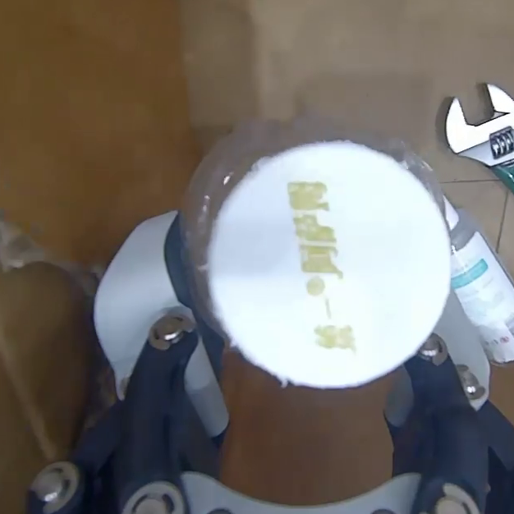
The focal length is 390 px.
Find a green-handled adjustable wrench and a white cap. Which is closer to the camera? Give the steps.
Green-handled adjustable wrench: pixel (496, 144), depth: about 21.6 cm
White cap: pixel (328, 255), depth: about 6.9 cm
Compare the depths: 6.9 < 21.6
Closer: white cap
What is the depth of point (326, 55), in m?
0.20
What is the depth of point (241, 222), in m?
0.07
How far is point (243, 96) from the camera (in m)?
0.21
